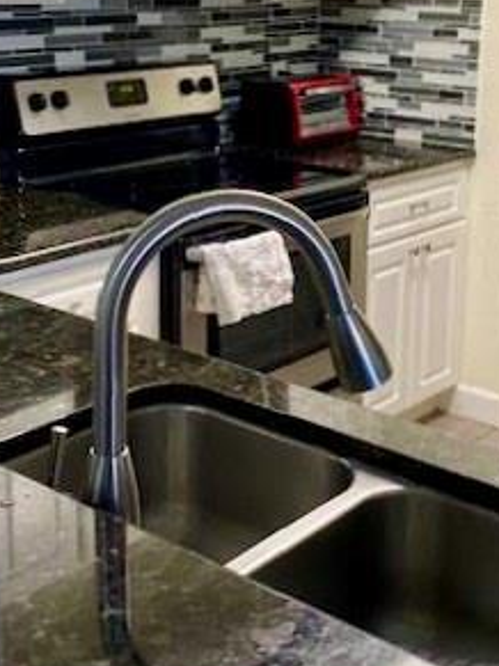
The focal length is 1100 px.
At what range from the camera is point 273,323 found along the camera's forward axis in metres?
2.87

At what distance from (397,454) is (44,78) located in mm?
1930

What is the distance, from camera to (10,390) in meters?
1.46

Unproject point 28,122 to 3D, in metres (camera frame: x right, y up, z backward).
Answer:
(-0.57, 0.55, -2.83)

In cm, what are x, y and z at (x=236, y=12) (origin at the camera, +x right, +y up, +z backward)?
(-4, 104, -349)

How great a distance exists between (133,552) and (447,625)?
1.53 feet

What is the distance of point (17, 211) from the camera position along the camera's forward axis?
2554 millimetres

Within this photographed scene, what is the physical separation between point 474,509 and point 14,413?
22.3 inches

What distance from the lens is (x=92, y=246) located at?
2.34 meters

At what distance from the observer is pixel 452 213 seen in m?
3.49

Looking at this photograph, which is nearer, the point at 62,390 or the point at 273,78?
the point at 62,390

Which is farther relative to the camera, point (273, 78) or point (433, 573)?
point (273, 78)

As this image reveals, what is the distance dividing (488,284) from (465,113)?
57 centimetres

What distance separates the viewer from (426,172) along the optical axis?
10.9 feet

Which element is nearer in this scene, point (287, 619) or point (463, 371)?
point (287, 619)

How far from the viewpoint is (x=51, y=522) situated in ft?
3.42

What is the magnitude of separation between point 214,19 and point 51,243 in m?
1.41

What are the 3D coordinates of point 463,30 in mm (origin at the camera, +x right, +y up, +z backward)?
(688, 969, -3439)

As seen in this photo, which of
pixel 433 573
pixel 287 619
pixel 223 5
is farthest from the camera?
pixel 223 5

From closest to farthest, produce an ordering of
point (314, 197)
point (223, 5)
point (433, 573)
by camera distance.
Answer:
point (433, 573) < point (314, 197) < point (223, 5)

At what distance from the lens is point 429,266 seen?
11.3 feet

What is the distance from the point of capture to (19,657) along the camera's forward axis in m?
0.84

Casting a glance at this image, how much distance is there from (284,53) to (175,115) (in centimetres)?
66
